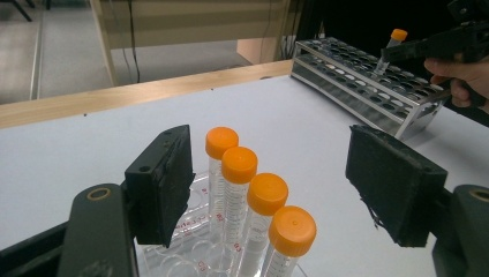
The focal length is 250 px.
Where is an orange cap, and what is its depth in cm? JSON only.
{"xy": [292, 225], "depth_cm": 11.4}
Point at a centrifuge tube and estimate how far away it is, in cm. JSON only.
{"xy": [222, 137], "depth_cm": 15.6}
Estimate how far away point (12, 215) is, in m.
0.228
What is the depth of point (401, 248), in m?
0.245
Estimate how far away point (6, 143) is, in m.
0.294
